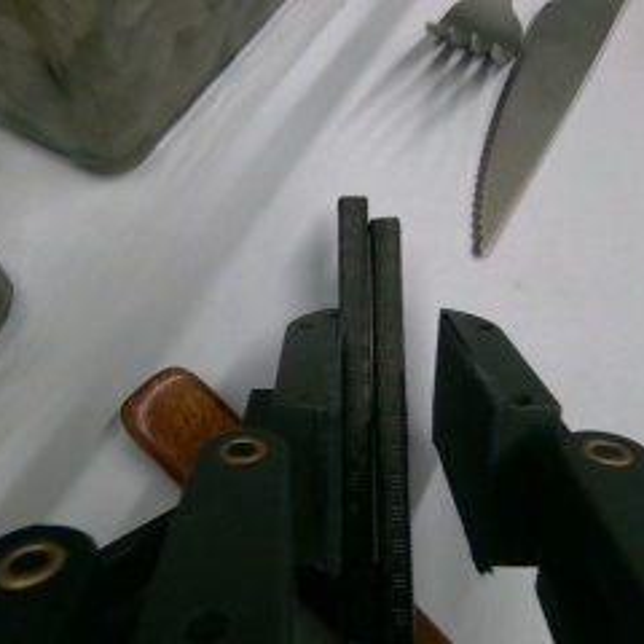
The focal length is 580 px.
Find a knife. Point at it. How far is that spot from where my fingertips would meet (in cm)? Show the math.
Where the fingertips would meet: pixel (387, 360), depth ~ 11.4 cm
Knife: pixel (532, 124), depth ~ 15.8 cm
Ahead = object depth - fingertip depth = 15.8 - 11.4 = 4.4 cm
Right of the fingertips ~ 4.3 cm
Down from the fingertips ~ -6.1 cm
Distance = sqrt(ahead**2 + right**2 + down**2) = sqrt(4.4**2 + 4.3**2 + (-6.1)**2) = 8.7 cm
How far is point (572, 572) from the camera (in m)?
0.063
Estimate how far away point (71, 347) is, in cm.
11.7
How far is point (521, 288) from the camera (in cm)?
13.5
